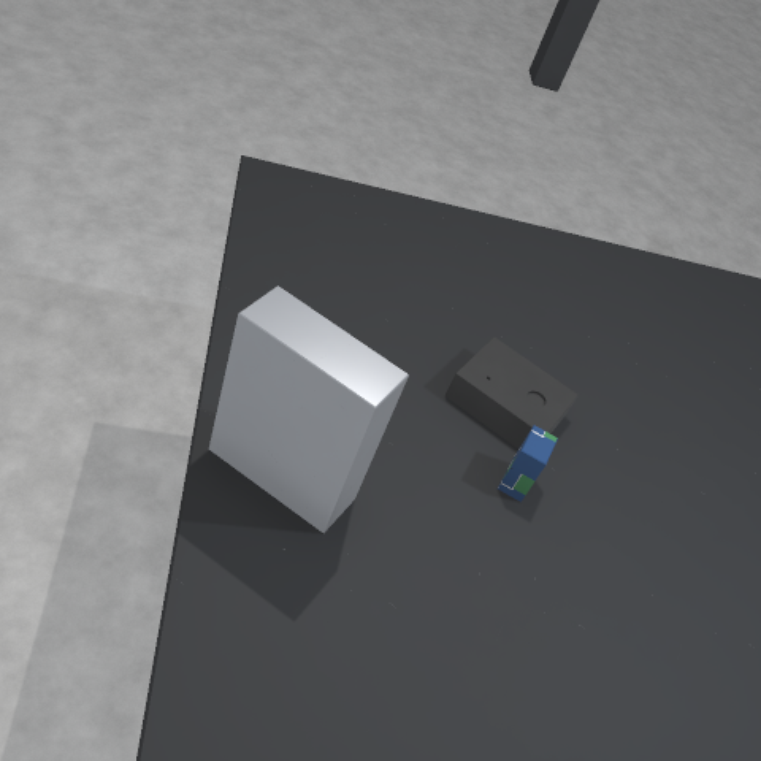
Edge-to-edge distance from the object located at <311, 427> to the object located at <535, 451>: 13.1 cm
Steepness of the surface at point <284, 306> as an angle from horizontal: 0°
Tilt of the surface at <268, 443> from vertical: 0°
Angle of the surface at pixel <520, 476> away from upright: 0°
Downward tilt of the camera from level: 45°
